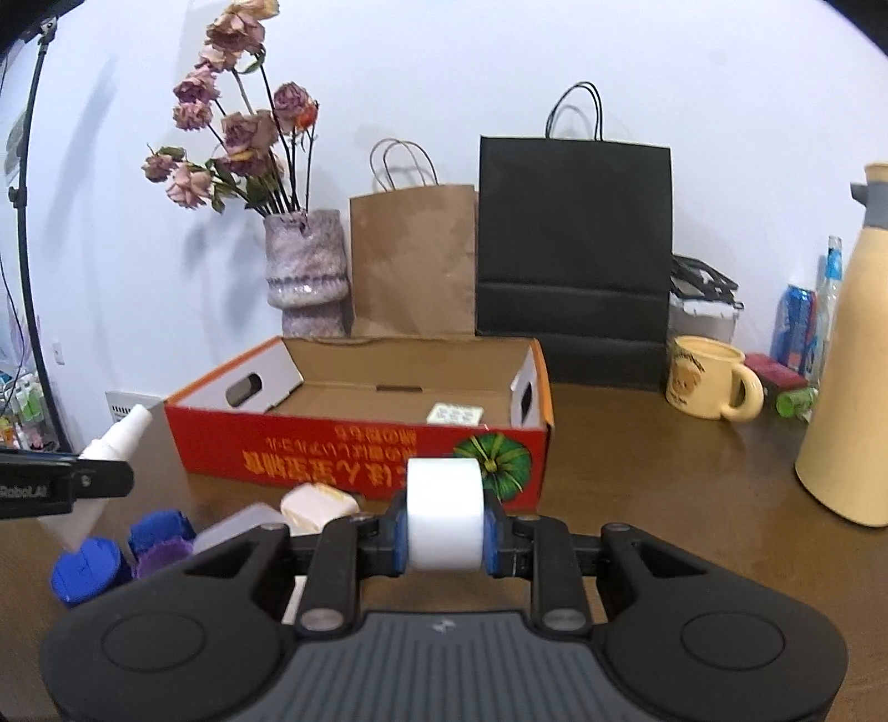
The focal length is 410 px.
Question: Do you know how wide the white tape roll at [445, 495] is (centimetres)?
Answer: 2.2 centimetres

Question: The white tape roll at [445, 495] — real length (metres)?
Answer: 0.035 metres

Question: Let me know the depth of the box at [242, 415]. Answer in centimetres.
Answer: 28.8 centimetres

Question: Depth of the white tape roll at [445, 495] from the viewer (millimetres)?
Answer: 120 millimetres

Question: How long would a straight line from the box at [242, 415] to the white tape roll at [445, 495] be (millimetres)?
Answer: 230 millimetres

